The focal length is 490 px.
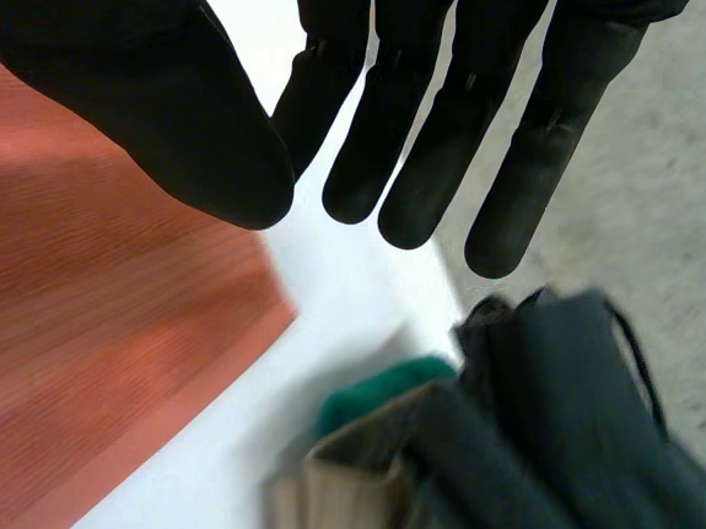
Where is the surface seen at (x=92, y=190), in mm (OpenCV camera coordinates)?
(-112, -32, 205)

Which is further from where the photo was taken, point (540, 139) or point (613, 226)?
point (613, 226)

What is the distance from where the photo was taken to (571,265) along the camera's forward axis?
21.85 inches

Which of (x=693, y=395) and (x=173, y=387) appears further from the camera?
(x=693, y=395)

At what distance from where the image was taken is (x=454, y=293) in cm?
61.6

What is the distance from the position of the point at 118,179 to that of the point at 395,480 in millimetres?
179

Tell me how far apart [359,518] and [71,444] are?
113 millimetres

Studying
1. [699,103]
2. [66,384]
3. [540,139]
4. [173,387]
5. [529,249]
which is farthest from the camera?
[529,249]

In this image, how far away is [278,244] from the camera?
0.31m

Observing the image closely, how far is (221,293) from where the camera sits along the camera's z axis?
9.96 inches

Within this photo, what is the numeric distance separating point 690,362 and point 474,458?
49.3cm

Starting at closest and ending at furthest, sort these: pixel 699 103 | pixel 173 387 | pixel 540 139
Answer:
pixel 540 139
pixel 173 387
pixel 699 103

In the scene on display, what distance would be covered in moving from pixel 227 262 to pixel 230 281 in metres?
0.01

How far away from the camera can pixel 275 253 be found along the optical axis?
307 mm

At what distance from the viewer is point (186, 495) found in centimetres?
19.9

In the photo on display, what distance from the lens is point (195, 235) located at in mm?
250

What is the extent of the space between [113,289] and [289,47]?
30.6cm

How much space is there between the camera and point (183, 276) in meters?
0.23

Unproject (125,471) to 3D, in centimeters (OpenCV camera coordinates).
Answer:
(-8.6, 7.9, 18.1)

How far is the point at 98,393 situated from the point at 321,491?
9.9 centimetres

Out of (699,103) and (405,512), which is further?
(699,103)

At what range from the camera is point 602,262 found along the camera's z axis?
0.54 meters

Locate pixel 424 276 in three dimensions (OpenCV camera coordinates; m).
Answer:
(0.078, 0.013, 0.536)
